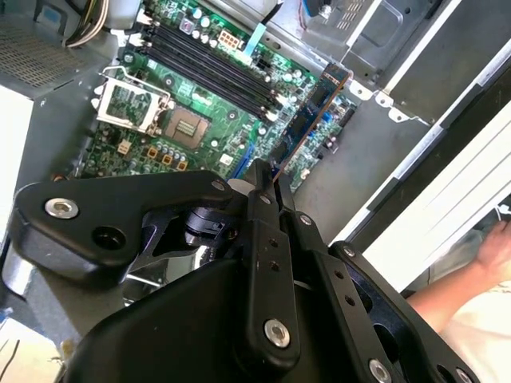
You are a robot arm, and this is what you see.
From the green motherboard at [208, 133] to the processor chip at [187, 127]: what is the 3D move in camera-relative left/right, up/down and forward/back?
Left: 23 mm, up: 6 mm, back: 6 mm.

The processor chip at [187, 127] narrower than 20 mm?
Nope.

